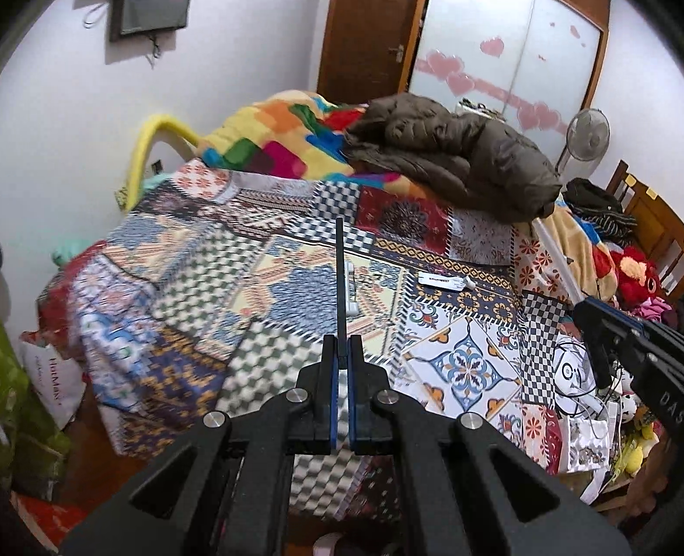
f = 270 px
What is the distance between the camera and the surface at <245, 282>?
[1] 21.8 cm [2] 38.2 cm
[2] 38.2 cm

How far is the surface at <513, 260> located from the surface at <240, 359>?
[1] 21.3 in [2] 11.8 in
[1] 21.3 in

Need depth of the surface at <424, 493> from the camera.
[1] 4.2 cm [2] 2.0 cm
[1] 4.2 cm

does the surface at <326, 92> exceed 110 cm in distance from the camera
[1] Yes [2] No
[1] Yes

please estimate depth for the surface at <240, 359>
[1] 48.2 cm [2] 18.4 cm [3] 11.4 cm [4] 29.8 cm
[4] 29.8 cm

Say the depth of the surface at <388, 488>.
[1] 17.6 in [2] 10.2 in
[2] 10.2 in

